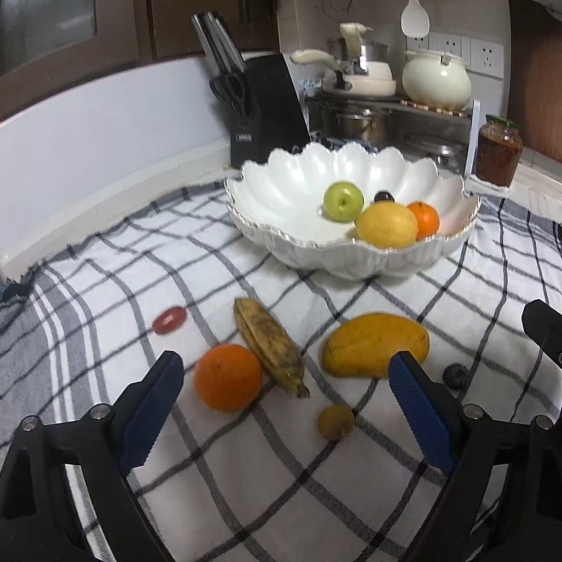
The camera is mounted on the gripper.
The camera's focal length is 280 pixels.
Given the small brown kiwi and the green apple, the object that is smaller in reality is the small brown kiwi.
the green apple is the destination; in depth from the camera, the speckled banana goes farther
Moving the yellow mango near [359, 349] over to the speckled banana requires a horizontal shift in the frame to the left.
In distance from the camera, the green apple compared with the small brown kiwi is farther.
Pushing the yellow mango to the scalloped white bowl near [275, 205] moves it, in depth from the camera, farther
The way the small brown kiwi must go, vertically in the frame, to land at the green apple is up.
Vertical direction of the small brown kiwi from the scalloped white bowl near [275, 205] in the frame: down
